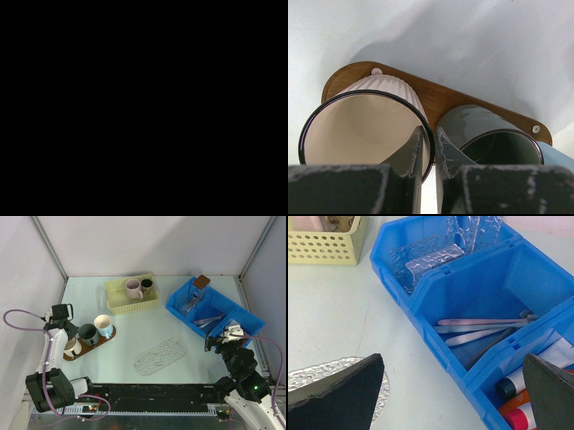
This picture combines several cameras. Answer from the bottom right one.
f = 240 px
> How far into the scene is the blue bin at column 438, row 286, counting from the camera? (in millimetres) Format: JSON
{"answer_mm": 360}
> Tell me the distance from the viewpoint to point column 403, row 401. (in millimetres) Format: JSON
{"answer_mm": 356}
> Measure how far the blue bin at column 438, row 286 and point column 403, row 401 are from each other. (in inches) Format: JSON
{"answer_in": 7.1}
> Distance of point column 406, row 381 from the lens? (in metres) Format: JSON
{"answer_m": 0.374}
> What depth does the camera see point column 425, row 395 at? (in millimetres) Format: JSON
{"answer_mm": 361}
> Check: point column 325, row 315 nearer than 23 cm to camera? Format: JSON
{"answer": false}
